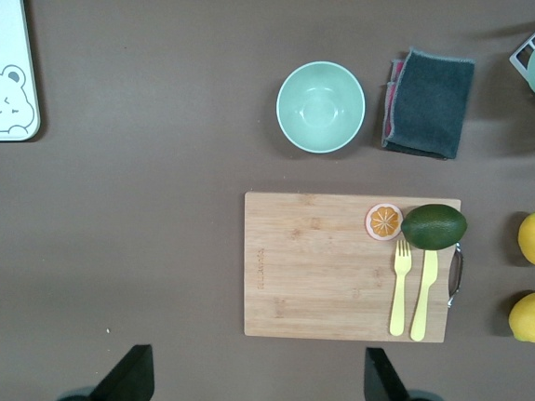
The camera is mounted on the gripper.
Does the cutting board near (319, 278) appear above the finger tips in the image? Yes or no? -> yes
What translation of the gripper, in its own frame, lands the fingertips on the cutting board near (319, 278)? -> 68 millimeters to the right, 72 millimeters down, 401 millimeters forward
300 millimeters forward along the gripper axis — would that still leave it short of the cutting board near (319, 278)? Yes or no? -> yes
